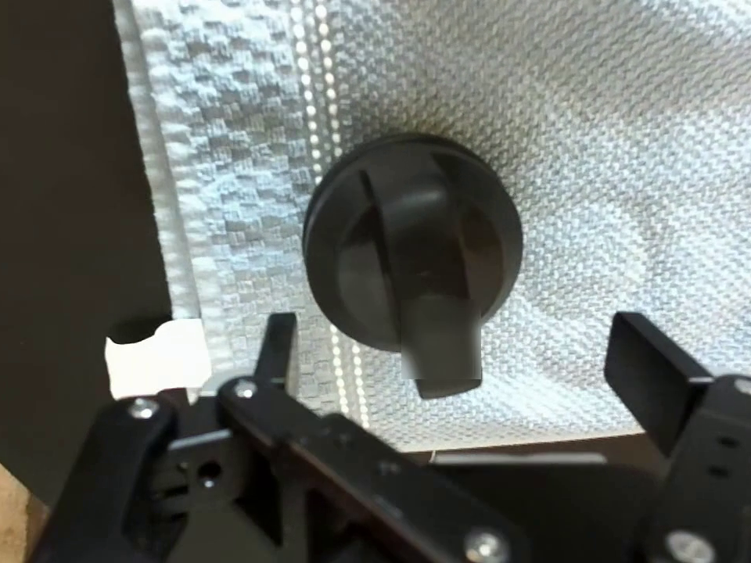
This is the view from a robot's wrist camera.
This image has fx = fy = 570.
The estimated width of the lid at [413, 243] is 7.6 cm.
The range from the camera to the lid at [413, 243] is 17.0 cm.
